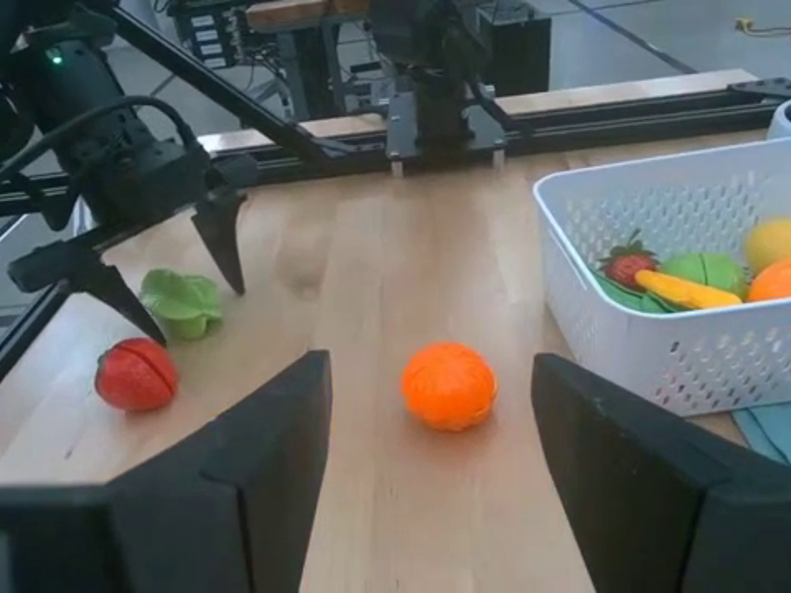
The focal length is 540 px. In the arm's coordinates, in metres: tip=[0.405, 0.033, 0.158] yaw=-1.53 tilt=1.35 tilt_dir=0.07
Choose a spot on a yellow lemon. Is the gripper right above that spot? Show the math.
Yellow lemon: at (781, 238)
Spot straight below the gripper: below the image
Offset right in the image ≈ 0.226 m
Offset up in the image ≈ 0.219 m
Image right, in the arm's axes = (cos(yaw), sin(yaw)) = (cos(-1.53), sin(-1.53)) = (0.041, -0.999)
Image up, in the arm's axes = (-sin(yaw), cos(yaw)) = (0.999, 0.041)
Move = offset right × image right + offset up × image up = 0.226 × (0.041, -0.999) + 0.219 × (0.999, 0.041) = (0.228, -0.217) m
Goal = tip + move = (0.405, 0.033) + (0.228, -0.217) = (0.633, -0.184) m
Distance to move = √(0.228² + (-0.217)²) = 0.315 m
Lined up (within 0.02 m)? 0.315 ≥ 0.02, so no
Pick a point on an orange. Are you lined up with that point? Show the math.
Orange: at (449, 378)
Spot straight below the gripper: below the image
Offset right in the image ≈ 0.005 m
Offset up in the image ≈ 0.136 m
Image right, in the arm's axes = (cos(yaw), sin(yaw)) = (cos(-1.53), sin(-1.53)) = (0.041, -0.999)
Image up, in the arm's axes = (-sin(yaw), cos(yaw)) = (0.999, 0.041)
Move = offset right × image right + offset up × image up = 0.005 × (0.041, -0.999) + 0.136 × (0.999, 0.041) = (0.136, 0.001) m
Goal = tip + move = (0.405, 0.033) + (0.136, 0.001) = (0.541, 0.034) m
Distance to move = √(0.136² + 0.001²) = 0.136 m
Lined up (within 0.02 m)? 0.136 ≥ 0.02, so no
